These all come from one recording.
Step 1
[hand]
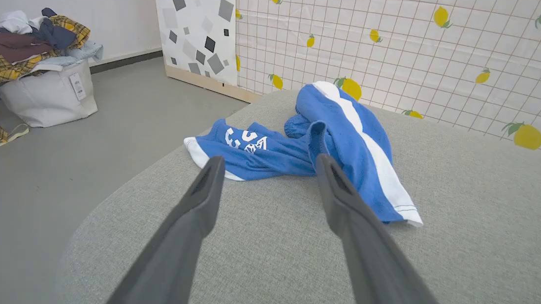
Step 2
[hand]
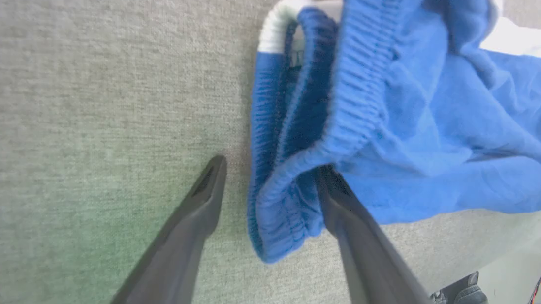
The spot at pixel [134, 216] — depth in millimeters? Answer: 86 millimetres
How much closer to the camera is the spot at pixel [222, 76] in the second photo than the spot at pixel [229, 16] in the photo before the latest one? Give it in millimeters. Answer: 958 millimetres
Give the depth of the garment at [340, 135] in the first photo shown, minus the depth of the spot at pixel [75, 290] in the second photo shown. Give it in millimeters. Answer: 177 millimetres
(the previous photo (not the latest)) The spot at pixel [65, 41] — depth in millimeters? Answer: 884 millimetres
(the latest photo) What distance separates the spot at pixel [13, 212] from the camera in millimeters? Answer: 70 millimetres
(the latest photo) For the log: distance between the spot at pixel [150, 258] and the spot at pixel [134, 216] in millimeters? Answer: 30 millimetres
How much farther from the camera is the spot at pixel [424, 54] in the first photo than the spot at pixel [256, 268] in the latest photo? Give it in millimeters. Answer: 671 millimetres
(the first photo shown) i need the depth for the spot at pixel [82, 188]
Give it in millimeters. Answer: 744 millimetres
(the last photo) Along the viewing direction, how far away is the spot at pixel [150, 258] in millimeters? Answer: 62 millimetres
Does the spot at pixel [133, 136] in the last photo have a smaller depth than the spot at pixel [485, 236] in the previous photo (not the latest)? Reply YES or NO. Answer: YES
